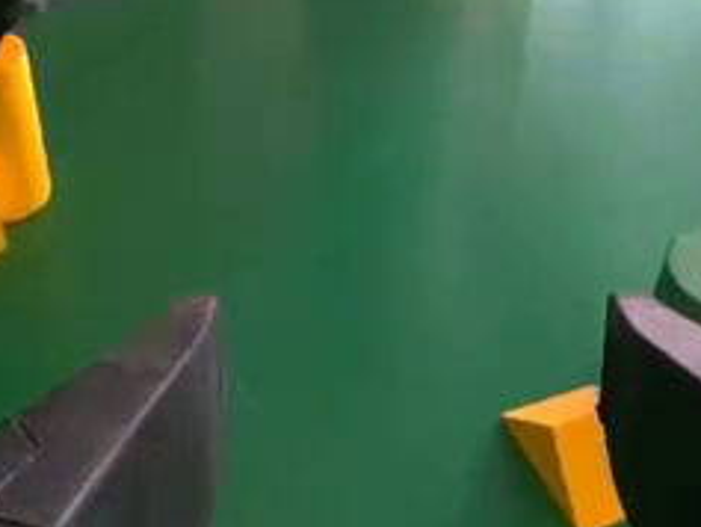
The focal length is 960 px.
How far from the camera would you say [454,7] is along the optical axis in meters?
0.45

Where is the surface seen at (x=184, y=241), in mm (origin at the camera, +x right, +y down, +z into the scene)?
(-56, -8, 327)

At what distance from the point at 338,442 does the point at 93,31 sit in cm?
23.9

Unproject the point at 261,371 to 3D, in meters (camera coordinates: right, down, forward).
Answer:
(-0.026, 0.031, 0.290)

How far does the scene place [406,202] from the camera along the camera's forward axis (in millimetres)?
348

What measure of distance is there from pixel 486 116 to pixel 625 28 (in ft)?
0.35

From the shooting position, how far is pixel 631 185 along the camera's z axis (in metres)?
0.36

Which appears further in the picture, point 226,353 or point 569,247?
point 569,247

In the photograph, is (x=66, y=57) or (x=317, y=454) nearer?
(x=317, y=454)

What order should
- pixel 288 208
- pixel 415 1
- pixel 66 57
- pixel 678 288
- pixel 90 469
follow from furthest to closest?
1. pixel 415 1
2. pixel 66 57
3. pixel 288 208
4. pixel 678 288
5. pixel 90 469

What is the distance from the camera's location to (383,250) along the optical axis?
0.33 m

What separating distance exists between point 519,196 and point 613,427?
0.849 ft

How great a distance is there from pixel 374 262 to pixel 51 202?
115 mm

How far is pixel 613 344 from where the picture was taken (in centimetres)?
10.2

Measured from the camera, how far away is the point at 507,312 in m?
0.31

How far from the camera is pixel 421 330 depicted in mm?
305

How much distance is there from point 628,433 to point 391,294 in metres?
0.22

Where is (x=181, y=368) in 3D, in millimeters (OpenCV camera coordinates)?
(-15, 9, 86)

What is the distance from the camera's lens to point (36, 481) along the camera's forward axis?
66mm

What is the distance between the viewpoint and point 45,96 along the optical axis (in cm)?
38.3

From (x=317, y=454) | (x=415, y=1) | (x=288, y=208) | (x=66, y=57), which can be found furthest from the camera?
(x=415, y=1)

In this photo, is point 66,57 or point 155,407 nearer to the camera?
point 155,407

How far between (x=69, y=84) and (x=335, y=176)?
0.397 ft
